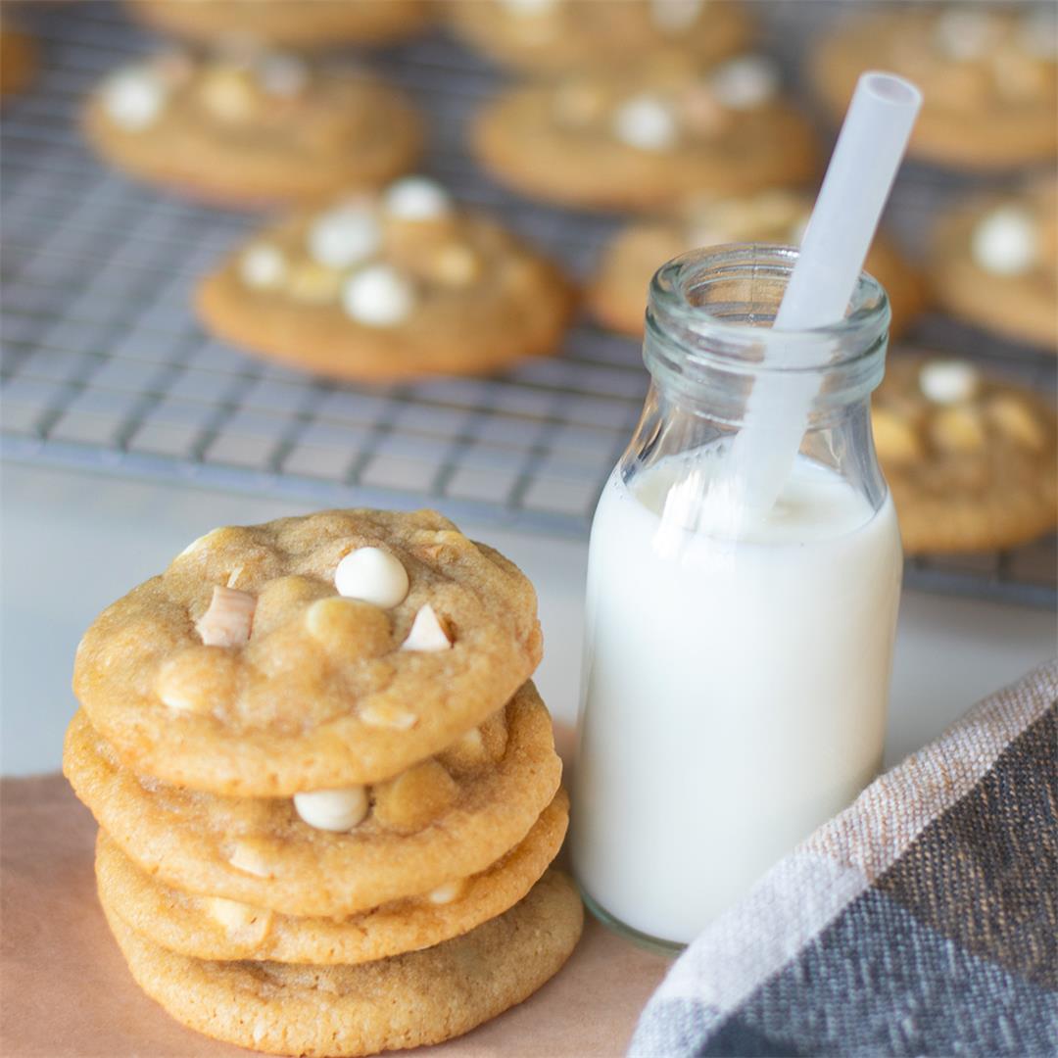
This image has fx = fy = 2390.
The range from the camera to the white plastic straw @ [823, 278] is 0.432m.
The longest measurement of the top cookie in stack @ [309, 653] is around 0.084m.
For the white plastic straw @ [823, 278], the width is 0.011m.
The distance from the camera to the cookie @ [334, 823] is 0.428m.
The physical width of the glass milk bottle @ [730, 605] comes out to 0.060m.
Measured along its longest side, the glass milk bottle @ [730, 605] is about 0.134m.
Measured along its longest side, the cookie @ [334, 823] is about 0.080m.
